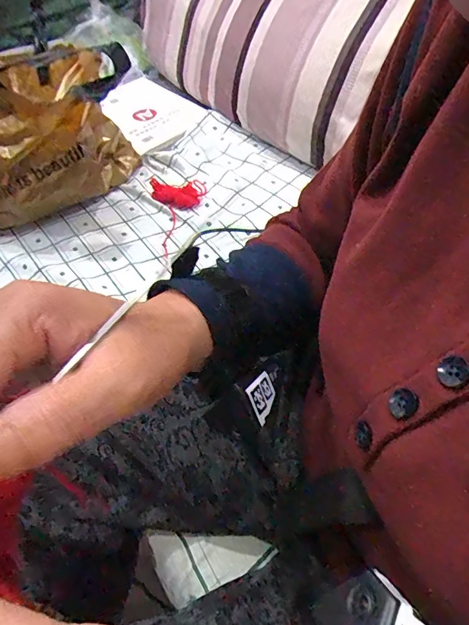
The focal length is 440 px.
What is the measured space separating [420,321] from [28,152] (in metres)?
0.521

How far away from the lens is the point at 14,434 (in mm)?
143

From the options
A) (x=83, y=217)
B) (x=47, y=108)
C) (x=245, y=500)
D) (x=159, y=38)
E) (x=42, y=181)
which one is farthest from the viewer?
(x=159, y=38)

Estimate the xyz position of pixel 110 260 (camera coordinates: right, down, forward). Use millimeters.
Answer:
(-167, -70, 595)

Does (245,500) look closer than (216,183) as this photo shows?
Yes

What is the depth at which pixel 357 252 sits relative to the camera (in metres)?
0.229

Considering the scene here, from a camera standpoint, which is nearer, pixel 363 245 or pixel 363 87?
pixel 363 245

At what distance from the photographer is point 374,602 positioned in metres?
0.151

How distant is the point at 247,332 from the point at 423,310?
0.421 ft

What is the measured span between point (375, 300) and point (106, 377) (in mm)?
128

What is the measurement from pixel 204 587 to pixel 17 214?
1.653 ft

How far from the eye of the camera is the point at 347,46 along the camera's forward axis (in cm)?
59.1

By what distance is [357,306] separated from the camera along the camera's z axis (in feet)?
0.732

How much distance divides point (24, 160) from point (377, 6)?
19.36 inches

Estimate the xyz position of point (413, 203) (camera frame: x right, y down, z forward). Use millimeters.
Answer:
(81, -49, 201)

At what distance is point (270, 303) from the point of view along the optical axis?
0.303m

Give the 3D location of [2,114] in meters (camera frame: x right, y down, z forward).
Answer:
(-0.263, -0.225, 0.502)

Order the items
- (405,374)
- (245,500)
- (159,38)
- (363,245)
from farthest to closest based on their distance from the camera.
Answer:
(159,38)
(245,500)
(363,245)
(405,374)

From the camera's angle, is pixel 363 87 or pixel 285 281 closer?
pixel 285 281

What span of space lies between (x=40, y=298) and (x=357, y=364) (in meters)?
0.145

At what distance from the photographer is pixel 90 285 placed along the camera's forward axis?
1.868ft

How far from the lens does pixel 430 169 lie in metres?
0.196

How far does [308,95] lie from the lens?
633 mm
